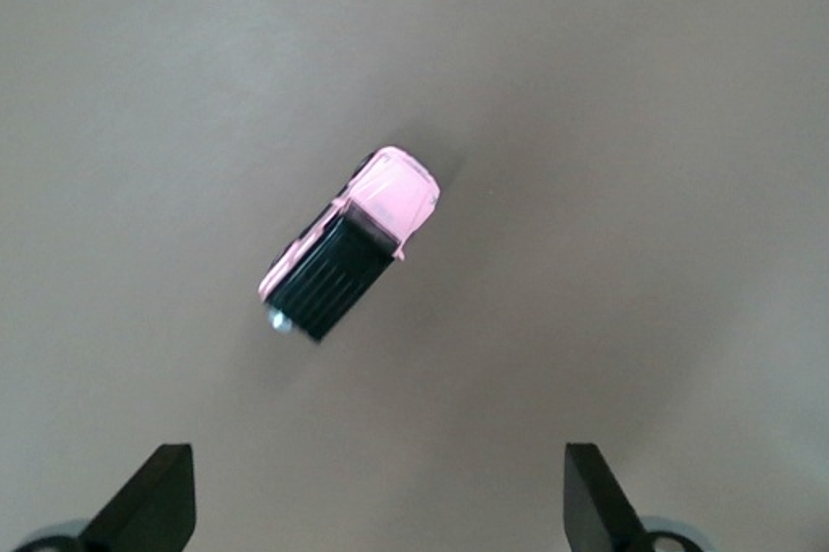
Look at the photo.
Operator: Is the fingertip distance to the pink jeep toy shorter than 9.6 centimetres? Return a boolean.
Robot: false
